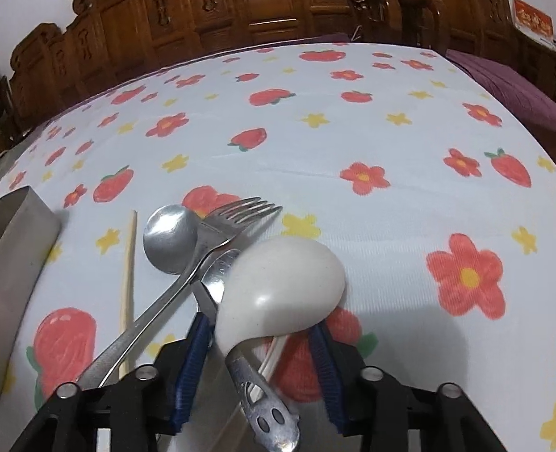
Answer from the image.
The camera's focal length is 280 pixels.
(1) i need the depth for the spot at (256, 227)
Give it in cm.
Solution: 17.1 centimeters.
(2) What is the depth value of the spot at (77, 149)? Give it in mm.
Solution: 336 millimeters.
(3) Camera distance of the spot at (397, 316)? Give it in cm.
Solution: 12.2 centimeters.
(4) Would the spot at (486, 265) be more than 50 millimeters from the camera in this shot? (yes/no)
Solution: Yes.
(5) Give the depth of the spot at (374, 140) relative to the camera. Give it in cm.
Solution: 21.7 centimeters.
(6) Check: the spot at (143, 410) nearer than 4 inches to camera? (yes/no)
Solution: Yes.
